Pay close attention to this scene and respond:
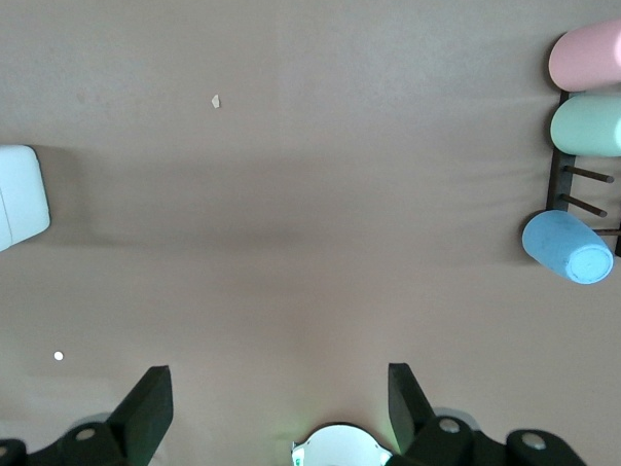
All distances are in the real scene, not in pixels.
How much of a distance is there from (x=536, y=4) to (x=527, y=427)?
0.664m

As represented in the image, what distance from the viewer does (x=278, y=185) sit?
602 millimetres

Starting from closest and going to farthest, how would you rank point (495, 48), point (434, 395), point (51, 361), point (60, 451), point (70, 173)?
point (60, 451)
point (495, 48)
point (70, 173)
point (434, 395)
point (51, 361)

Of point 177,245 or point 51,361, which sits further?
point 51,361

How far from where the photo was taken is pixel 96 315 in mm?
702

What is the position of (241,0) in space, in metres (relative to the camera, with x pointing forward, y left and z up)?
(0.528, 0.094, 0.313)

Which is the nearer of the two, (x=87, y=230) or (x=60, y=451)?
(x=60, y=451)

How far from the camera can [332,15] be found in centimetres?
52.4

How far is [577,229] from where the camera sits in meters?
0.508

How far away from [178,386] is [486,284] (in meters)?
0.569

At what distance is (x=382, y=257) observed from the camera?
0.622 meters

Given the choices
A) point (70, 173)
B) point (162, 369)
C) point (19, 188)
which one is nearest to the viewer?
point (162, 369)

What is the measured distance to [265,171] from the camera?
0.597 metres

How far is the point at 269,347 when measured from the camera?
2.267 feet

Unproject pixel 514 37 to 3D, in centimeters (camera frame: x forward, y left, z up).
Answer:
(51.3, -26.6, 25.5)

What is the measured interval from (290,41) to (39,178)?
1.446ft

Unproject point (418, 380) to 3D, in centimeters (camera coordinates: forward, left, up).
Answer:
(68.4, -18.6, -25.2)

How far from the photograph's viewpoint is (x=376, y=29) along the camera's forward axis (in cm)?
52.5

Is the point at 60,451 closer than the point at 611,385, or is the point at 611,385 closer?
the point at 60,451

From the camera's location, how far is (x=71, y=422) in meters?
0.782

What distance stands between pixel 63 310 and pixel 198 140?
40.8 cm

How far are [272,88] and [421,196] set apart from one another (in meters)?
0.265

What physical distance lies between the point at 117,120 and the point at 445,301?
57.9cm
